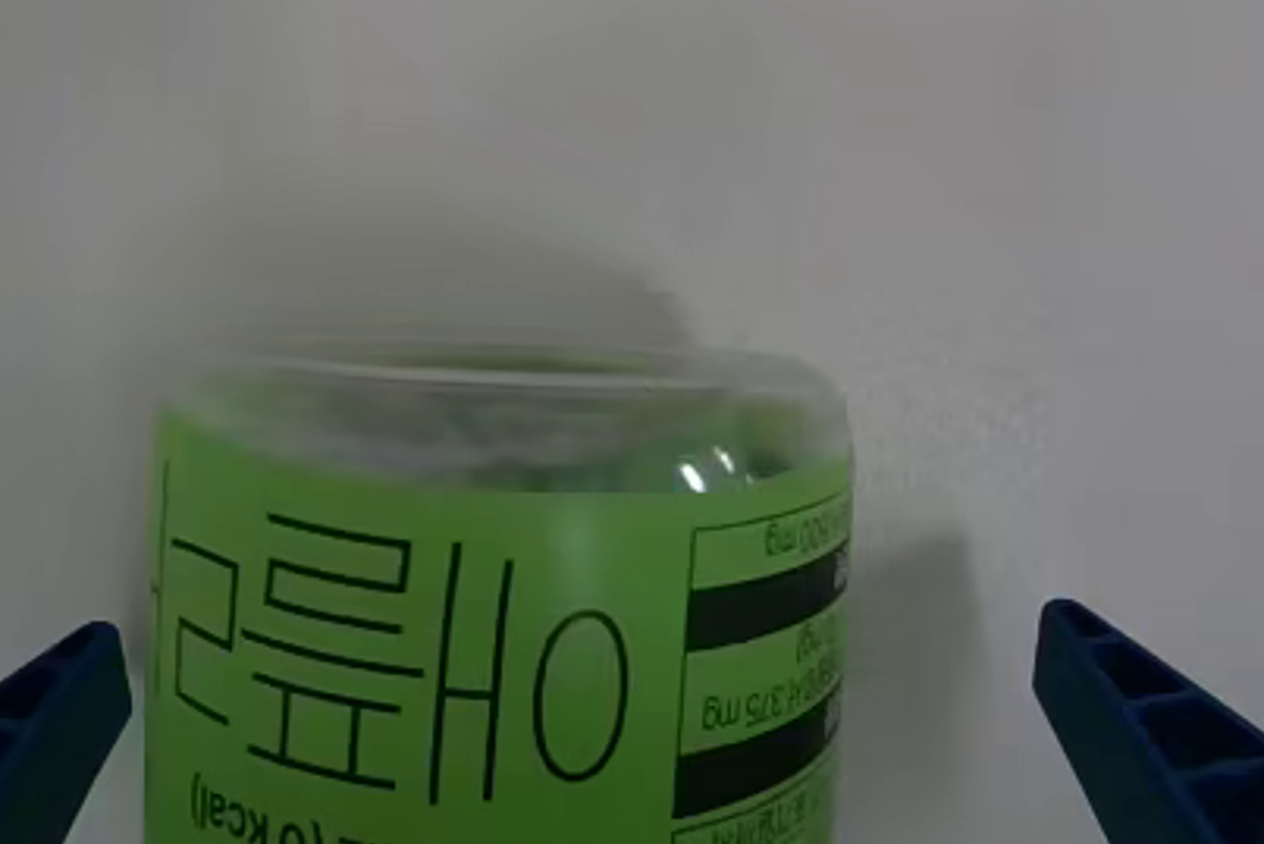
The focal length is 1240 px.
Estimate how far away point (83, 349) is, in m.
0.143
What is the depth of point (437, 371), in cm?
14.1
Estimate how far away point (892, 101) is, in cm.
14.9
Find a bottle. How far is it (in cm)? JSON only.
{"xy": [487, 804], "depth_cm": 8.6}
